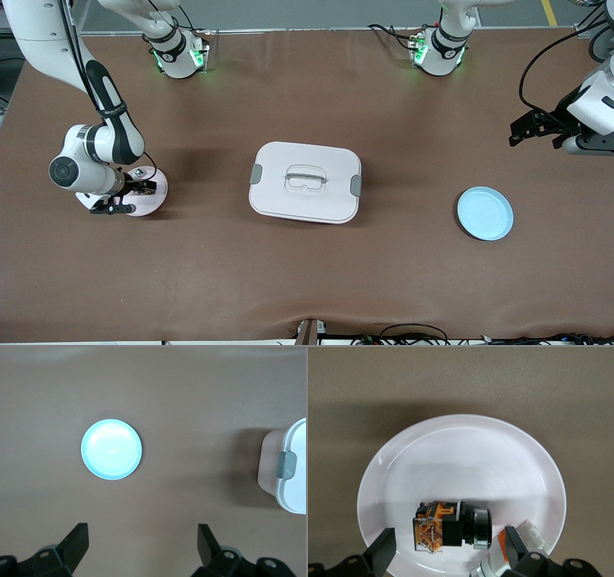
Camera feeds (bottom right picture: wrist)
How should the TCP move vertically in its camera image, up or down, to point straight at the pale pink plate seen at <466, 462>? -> Up
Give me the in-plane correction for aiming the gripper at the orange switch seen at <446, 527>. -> 2 millimetres to the left and 8 millimetres up
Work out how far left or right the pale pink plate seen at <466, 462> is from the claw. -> 14 millimetres to the right
